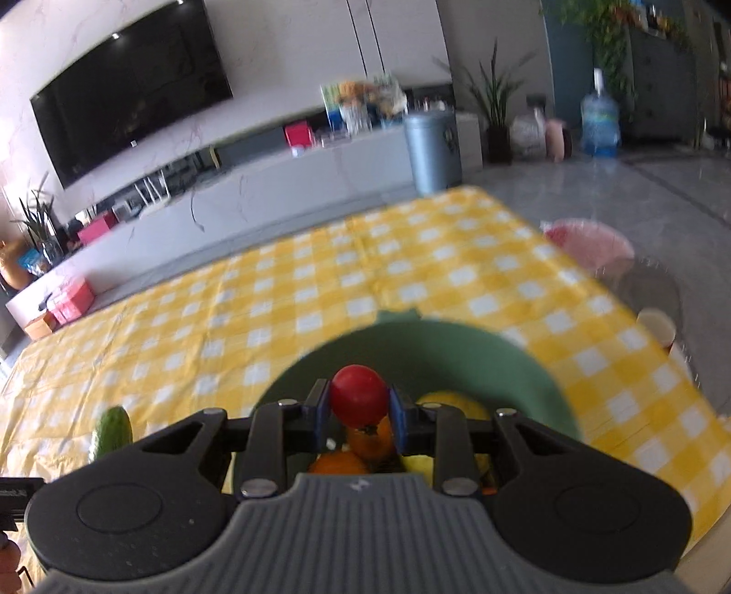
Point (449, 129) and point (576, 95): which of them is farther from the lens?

Point (576, 95) lies farther out.

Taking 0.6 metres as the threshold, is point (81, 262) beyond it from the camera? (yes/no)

Yes.

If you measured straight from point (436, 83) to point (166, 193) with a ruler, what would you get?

About 1.65 metres.

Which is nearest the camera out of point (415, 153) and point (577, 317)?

Closer: point (577, 317)

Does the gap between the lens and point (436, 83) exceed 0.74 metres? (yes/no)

Yes.

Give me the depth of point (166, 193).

Approximately 1.64 metres.

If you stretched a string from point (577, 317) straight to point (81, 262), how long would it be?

Best guess: 2.31 metres.

